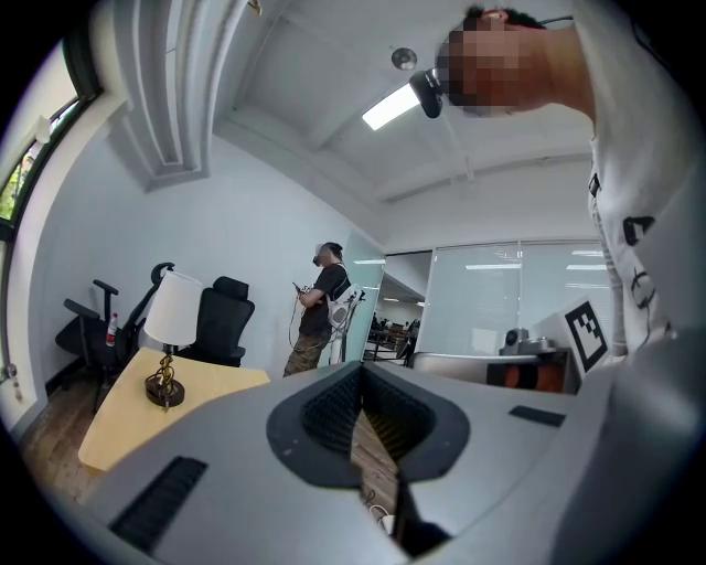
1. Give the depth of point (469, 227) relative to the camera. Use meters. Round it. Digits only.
1.88
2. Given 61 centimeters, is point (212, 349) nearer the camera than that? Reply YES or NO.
NO.
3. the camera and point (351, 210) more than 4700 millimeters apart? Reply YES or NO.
NO.
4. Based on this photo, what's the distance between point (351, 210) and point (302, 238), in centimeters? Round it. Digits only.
96
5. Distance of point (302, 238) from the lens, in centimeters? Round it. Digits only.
190
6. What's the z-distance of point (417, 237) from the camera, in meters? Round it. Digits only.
2.42
